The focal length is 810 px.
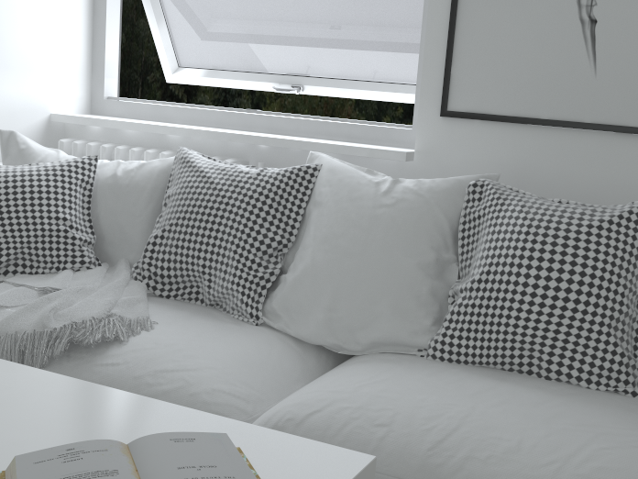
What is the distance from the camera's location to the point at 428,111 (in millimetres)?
2532

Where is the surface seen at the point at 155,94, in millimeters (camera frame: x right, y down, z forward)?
(-1639, -1452, 8334)

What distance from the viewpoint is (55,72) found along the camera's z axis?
3.11m

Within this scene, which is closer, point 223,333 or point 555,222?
point 555,222

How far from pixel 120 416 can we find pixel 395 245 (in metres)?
0.92

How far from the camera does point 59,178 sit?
2452 millimetres

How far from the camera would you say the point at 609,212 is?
1917mm

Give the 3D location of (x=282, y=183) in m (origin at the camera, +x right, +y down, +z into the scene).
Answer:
(-0.10, -0.16, 2.33)

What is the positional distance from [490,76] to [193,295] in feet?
3.58

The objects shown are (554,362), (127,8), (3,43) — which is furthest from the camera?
(127,8)

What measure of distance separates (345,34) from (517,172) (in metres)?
1.01

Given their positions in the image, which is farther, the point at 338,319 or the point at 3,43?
the point at 3,43

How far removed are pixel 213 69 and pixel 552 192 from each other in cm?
168

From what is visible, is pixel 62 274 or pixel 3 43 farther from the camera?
pixel 3 43

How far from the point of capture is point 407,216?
210 cm

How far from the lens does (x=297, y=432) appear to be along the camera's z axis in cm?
165

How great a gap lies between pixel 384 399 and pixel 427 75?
1.20m

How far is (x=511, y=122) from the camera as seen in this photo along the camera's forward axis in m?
2.40

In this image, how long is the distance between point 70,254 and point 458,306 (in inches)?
45.9

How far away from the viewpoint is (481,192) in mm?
2119

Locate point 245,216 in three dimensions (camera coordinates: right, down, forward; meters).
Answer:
(-0.20, -0.06, 2.28)

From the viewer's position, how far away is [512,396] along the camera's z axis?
1.71 meters

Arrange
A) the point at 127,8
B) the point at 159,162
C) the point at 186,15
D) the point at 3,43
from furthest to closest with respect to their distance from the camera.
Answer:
1. the point at 127,8
2. the point at 186,15
3. the point at 3,43
4. the point at 159,162
